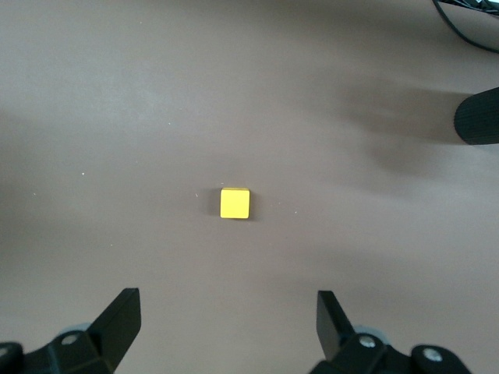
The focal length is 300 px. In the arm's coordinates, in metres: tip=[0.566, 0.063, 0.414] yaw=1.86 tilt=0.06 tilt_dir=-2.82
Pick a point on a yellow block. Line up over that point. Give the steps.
Yellow block: at (235, 199)
Going straight down, the gripper lands at: (243, 210)
Error right in the image ~ -0.015 m
Error up in the image ~ 0.020 m
Image right, in the arm's axes = (cos(yaw), sin(yaw)) = (cos(1.86), sin(1.86)) = (-0.285, 0.958)
Image up, in the arm's axes = (-sin(yaw), cos(yaw)) = (-0.958, -0.285)
Move = error right * image right + error up * image up = -0.015 * (-0.285, 0.958) + 0.020 * (-0.958, -0.285) = (-0.015, -0.020) m
New position = tip + move = (0.566, 0.063) + (-0.015, -0.020) = (0.551, 0.043) m
Length of the move = sqrt((-0.015)**2 + (-0.020)**2) = 0.025 m
Lined up already (within 0.02 m)? 0.025 >= 0.02, so no
